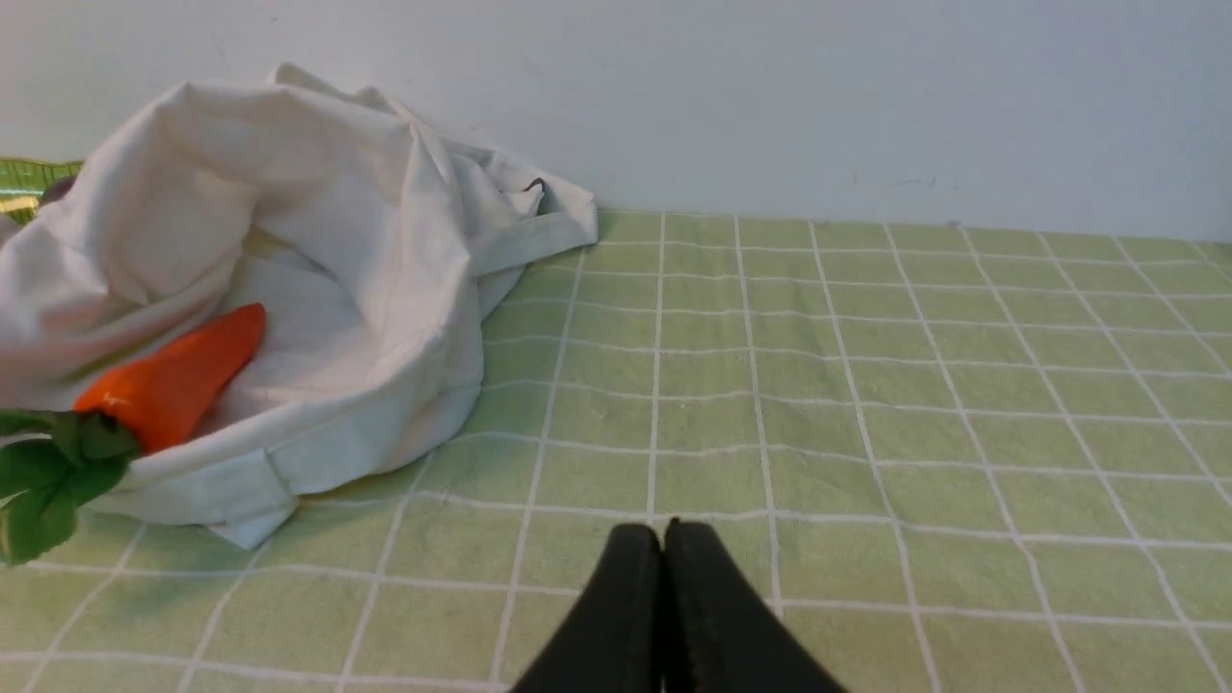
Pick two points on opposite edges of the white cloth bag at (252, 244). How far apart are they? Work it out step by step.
Actual size ~ 18.5 cm
Edges: (146, 105), (417, 459)
Apparent size = sqrt((417 - 146)**2 + (459 - 105)**2) = 446 px
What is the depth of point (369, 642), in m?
0.283
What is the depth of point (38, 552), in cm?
26.8
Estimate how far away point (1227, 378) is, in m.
0.439
